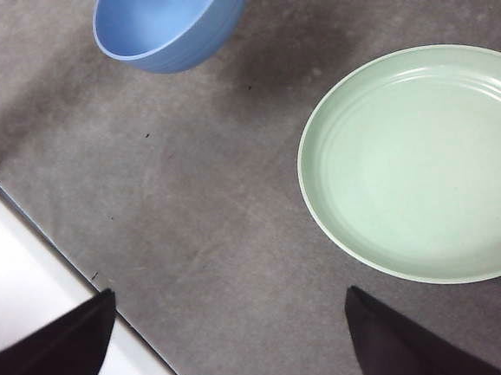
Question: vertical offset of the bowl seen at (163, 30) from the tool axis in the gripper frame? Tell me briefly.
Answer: Move the gripper 93 mm up.

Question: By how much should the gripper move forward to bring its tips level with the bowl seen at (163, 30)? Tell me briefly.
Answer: The bowl seen at (163, 30): 291 mm.

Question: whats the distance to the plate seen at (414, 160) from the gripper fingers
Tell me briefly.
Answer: 257 mm away.

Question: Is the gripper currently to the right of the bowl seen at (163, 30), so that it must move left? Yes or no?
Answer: Yes

